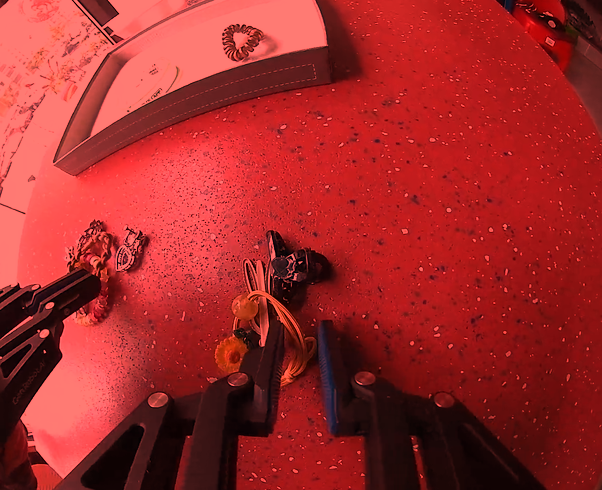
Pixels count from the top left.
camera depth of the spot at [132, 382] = 5.5 inches
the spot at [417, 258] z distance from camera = 5.1 inches
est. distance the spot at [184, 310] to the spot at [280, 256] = 2.8 inches
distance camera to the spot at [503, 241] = 4.8 inches
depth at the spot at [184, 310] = 5.7 inches
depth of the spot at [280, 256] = 5.0 inches
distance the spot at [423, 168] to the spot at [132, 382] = 9.5 inches
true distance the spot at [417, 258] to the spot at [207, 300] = 4.7 inches
